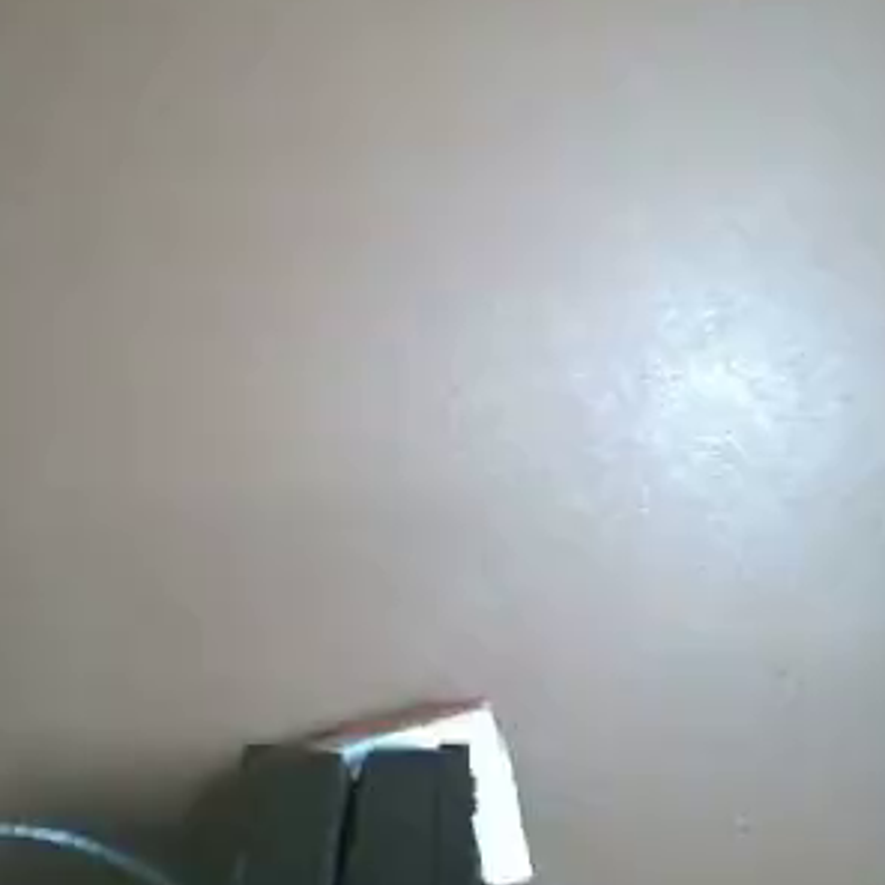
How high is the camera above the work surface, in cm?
24.9
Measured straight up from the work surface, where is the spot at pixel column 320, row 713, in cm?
0.0
